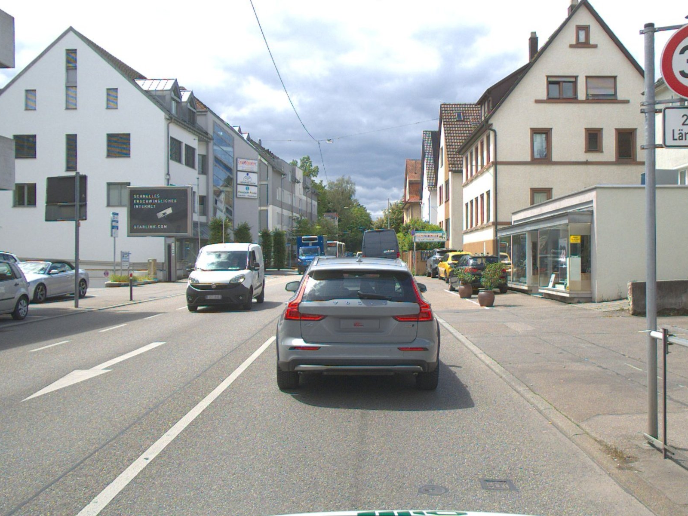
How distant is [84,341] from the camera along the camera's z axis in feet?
42.4

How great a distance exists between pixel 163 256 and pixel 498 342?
39193 mm

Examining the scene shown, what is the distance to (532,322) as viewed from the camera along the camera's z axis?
15245mm

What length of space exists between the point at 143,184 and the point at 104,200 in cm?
301

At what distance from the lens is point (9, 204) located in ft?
162

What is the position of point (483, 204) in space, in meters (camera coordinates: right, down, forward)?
(7.67, -2.78, 37.96)

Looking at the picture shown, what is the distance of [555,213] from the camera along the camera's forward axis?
2342 centimetres

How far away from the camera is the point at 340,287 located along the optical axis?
8066 millimetres

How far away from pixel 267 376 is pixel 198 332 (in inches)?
213

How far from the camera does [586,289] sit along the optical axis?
1948cm

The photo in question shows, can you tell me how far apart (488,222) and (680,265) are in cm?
1669

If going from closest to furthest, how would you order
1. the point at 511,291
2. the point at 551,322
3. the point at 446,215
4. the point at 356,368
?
the point at 356,368
the point at 551,322
the point at 511,291
the point at 446,215

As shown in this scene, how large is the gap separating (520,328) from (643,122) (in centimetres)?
2435

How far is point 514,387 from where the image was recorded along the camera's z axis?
8.18 m

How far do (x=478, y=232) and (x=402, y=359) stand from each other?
32858 mm

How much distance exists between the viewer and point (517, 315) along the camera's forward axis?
56.3ft

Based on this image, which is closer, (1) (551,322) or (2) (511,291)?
(1) (551,322)

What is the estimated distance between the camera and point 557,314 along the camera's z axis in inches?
665

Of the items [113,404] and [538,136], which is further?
[538,136]

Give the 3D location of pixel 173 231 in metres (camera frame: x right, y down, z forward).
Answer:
(-10.03, -1.49, 41.44)

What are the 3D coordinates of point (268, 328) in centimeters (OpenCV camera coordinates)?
(-158, 142, 1475)

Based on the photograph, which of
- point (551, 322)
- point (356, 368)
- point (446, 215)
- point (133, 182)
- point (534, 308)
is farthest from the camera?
point (446, 215)

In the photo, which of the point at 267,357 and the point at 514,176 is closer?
the point at 267,357
